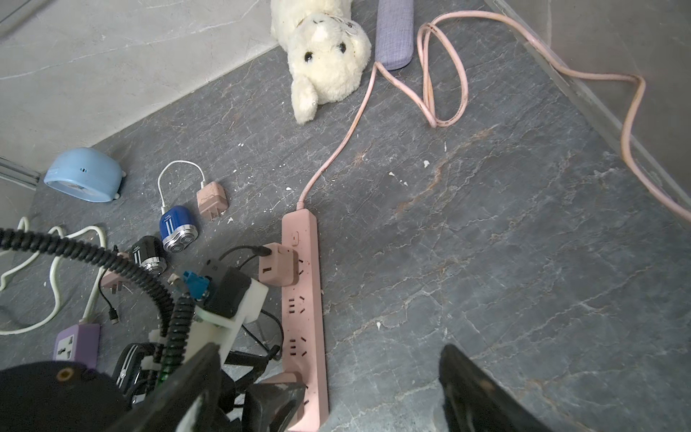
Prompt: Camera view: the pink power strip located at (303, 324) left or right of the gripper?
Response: Left

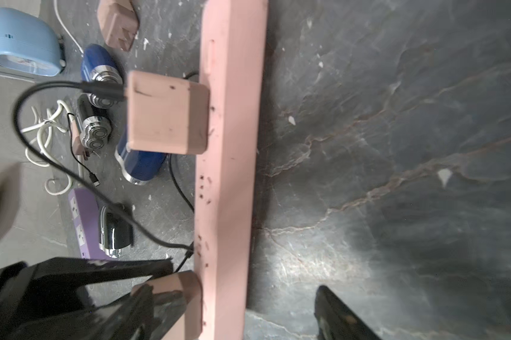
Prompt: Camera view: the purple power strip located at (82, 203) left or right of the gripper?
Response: Left

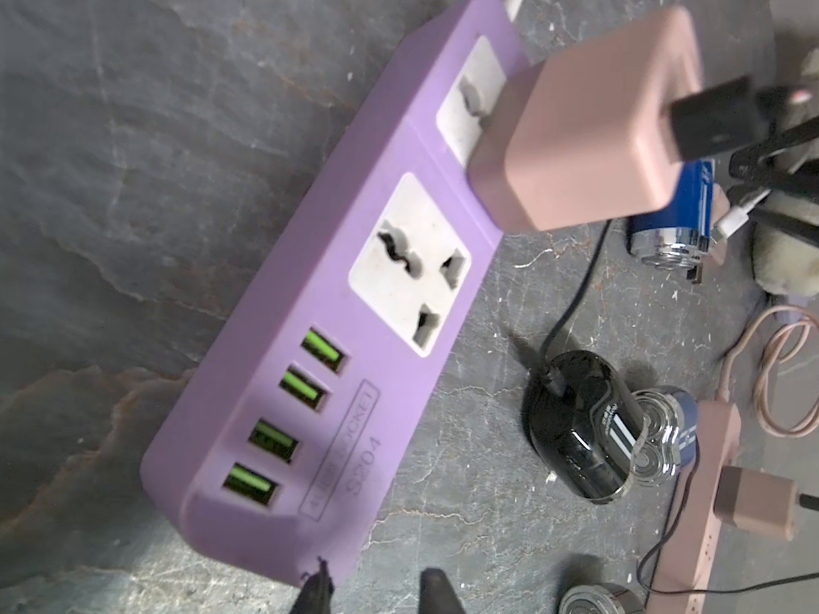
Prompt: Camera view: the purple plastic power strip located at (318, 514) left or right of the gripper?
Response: Left

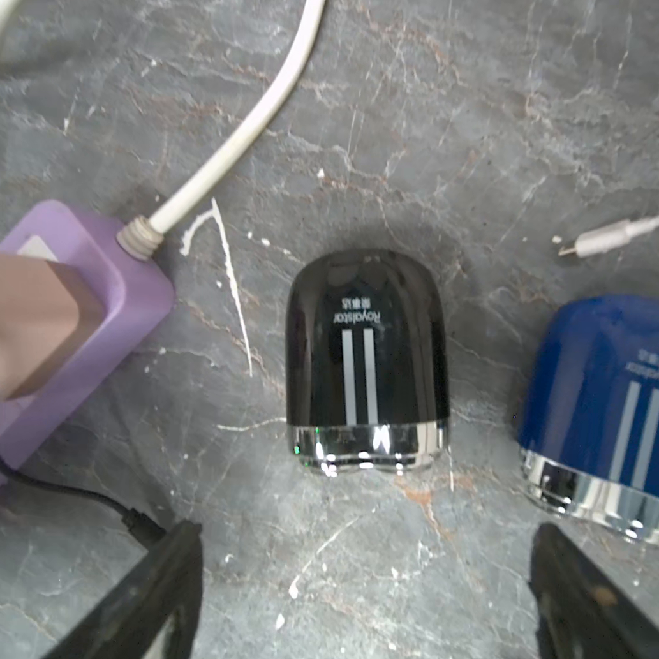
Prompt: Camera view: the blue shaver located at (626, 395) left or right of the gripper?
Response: Right

